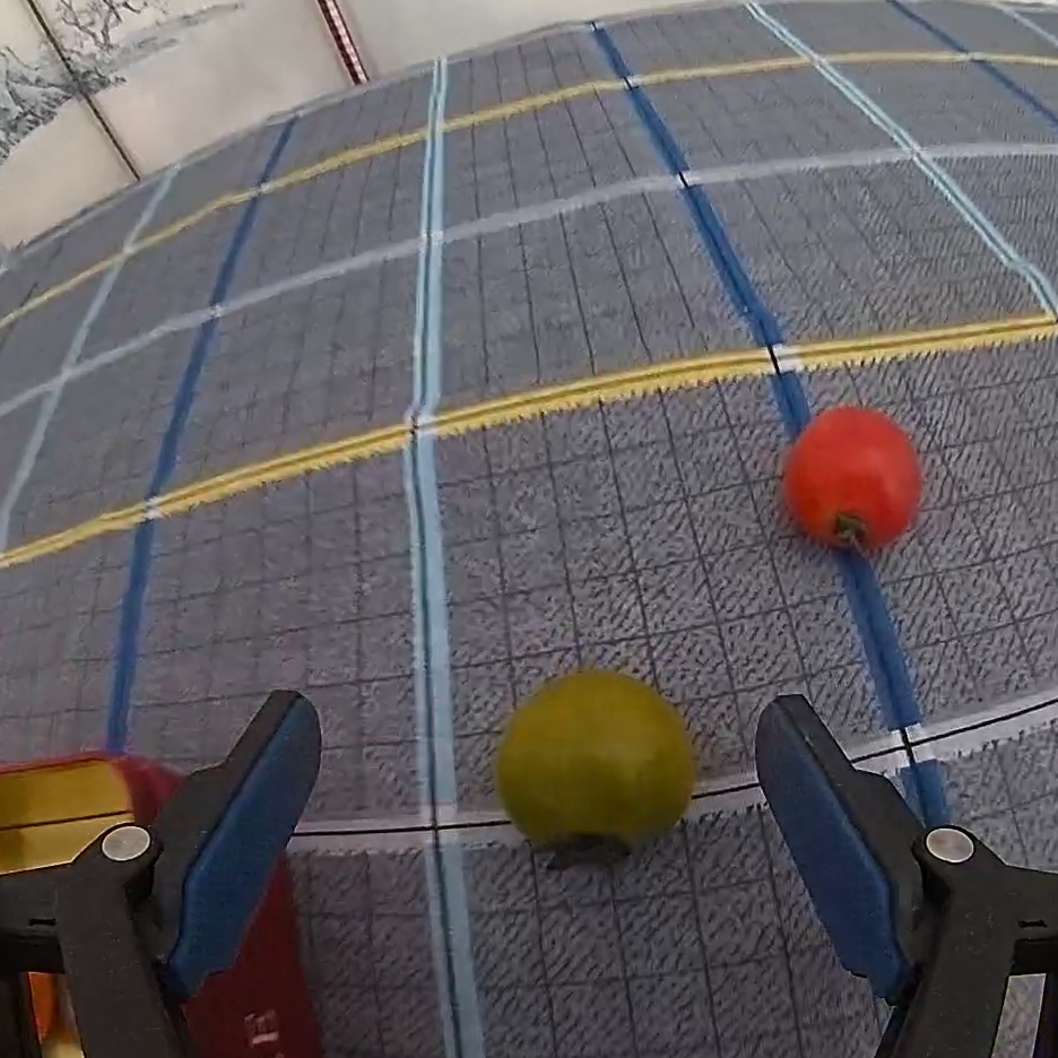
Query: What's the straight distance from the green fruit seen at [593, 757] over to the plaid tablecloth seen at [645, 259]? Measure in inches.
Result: 6.8 in
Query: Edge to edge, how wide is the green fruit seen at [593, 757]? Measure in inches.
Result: 1.5 in
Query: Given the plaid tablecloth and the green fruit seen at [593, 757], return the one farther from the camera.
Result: The plaid tablecloth
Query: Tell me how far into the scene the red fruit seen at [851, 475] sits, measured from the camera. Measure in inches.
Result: 5.4 in
